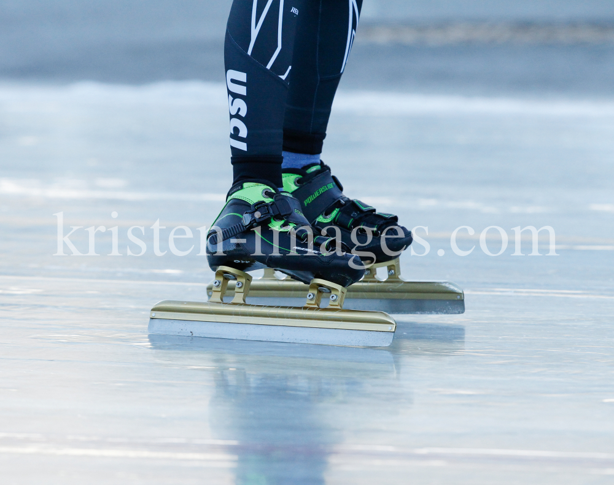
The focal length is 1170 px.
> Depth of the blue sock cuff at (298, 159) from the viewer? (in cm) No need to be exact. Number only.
209
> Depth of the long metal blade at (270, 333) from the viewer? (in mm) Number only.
1799
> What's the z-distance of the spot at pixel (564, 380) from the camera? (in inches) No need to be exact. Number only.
64
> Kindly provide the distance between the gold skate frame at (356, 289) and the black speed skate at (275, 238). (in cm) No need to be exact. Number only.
24
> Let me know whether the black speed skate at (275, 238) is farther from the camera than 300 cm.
no
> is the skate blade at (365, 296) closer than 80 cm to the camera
no
